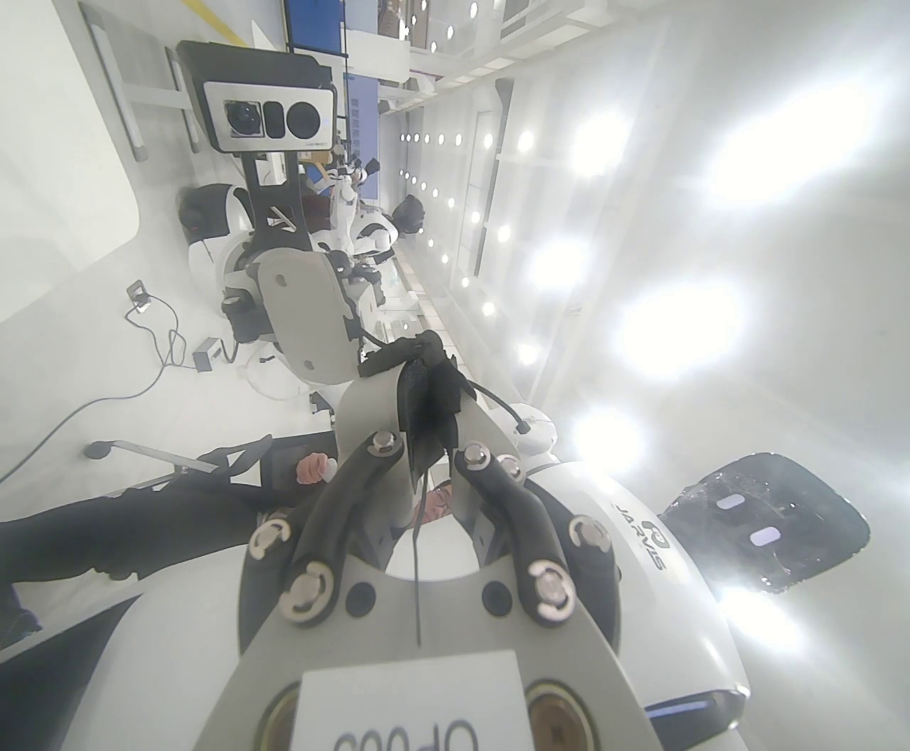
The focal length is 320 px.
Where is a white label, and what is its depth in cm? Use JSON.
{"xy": [466, 702], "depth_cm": 4.9}
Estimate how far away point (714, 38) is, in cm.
273.2
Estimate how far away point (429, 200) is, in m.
6.85
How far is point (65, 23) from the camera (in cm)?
113.6
